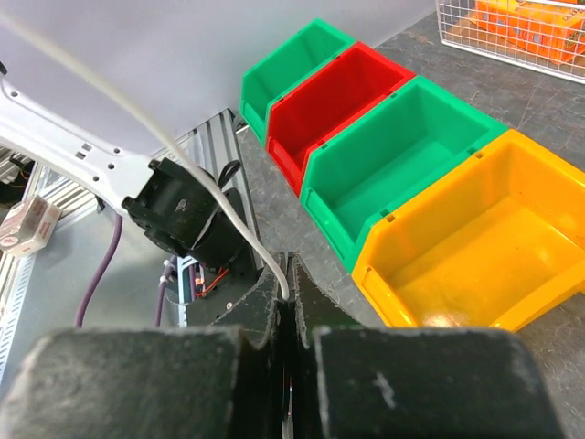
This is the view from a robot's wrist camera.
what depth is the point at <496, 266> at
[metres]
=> 0.31 m
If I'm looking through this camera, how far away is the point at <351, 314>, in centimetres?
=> 35 cm
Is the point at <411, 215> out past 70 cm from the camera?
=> no
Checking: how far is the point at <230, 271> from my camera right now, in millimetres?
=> 438 mm
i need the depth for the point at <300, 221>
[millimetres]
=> 443 mm
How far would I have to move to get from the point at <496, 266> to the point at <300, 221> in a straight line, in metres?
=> 0.22 m
